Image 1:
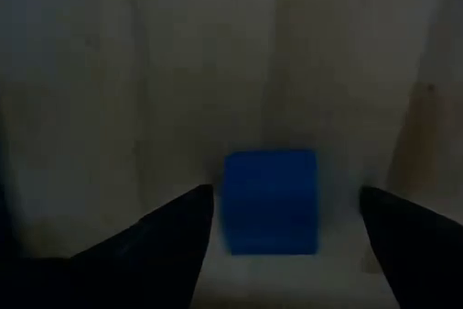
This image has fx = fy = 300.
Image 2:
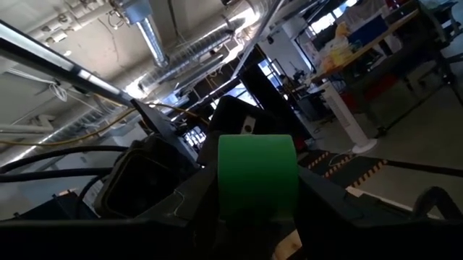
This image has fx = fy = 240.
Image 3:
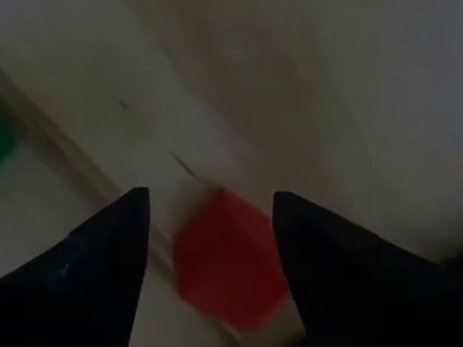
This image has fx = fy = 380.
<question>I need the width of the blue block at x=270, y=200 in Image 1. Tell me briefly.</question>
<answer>1.2 in or so.</answer>
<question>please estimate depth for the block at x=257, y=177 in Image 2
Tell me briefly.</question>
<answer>Close to 3.5 in.</answer>
